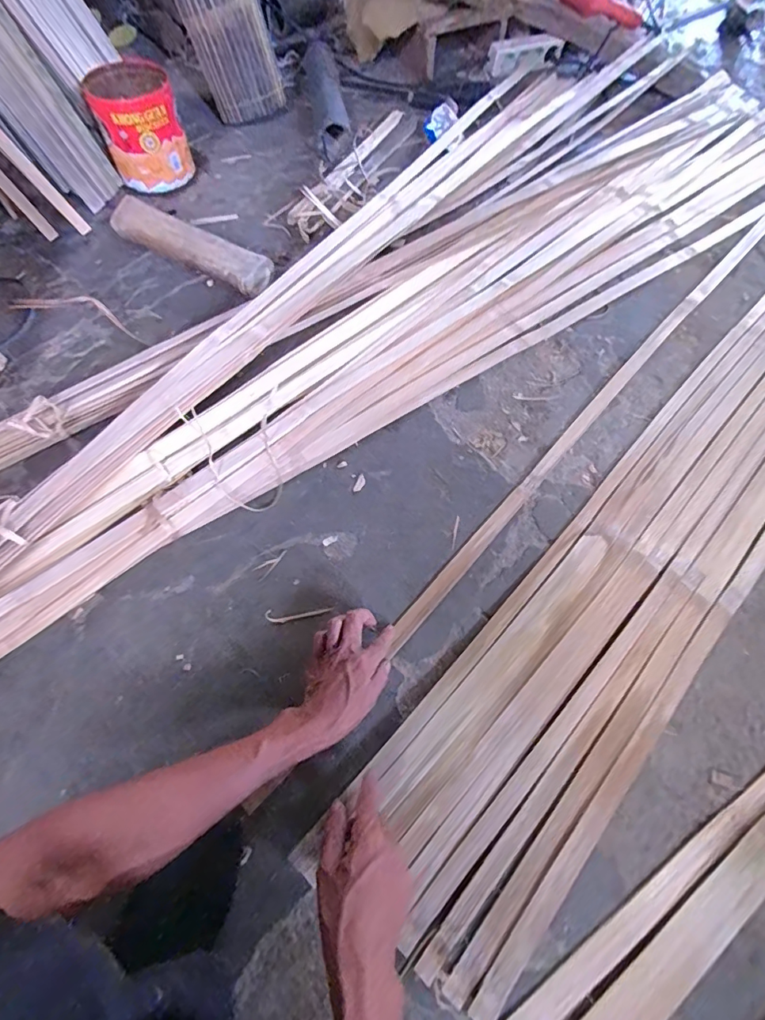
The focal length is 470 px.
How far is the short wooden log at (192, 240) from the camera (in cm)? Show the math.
Edges: (114, 208), (269, 283)
Actual size ≈ 30.4 cm
Apparent size = √((269 − 114)² + (283 − 208)²) = 172 px
Depth = focal length × actual size ÷ apparent size = 470 × 30.4 ÷ 172 = 83.1 cm
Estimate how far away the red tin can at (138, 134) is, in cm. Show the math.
Edges: (112, 62), (170, 192)
Actual size ≈ 28.2 cm
Apparent size = √((170 − 112)² + (192 − 62)²) = 142 px
Depth = focal length × actual size ÷ apparent size = 470 × 28.2 ÷ 142 = 93.3 cm
